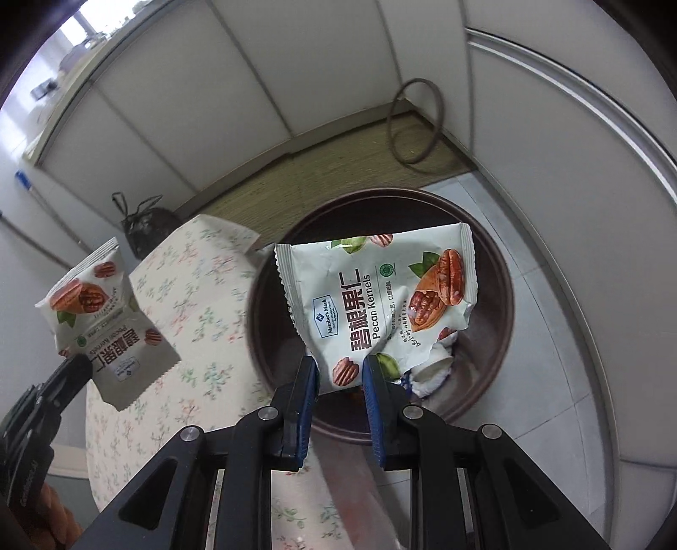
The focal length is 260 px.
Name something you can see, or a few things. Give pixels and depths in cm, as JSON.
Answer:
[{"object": "round dark-brown plastic waste bin", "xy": [499, 296], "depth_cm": 19.5}, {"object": "crinkled white foil pecan-kernel packet", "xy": [376, 296], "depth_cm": 11.5}]

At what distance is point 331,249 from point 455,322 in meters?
0.07

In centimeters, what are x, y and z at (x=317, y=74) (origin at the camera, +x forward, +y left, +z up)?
(53.9, 6.4, 63.3)

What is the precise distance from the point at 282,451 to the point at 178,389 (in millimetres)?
310

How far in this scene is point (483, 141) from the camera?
411 millimetres

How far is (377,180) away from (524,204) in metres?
0.39

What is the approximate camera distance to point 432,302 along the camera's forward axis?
11.2 centimetres

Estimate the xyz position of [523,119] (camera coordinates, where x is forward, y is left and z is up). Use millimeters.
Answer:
(258, -284, 275)

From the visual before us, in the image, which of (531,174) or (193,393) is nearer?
(193,393)

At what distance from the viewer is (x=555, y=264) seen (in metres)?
0.35

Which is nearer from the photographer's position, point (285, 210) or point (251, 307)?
point (251, 307)

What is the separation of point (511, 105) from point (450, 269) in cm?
39.8

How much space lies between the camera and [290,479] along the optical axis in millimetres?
203

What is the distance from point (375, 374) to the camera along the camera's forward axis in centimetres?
9.6

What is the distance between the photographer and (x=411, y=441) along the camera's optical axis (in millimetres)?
65

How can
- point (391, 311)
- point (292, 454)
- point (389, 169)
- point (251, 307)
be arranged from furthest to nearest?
point (389, 169) → point (251, 307) → point (391, 311) → point (292, 454)

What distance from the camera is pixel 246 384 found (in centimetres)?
25.5

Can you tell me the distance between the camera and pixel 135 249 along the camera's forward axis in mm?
669
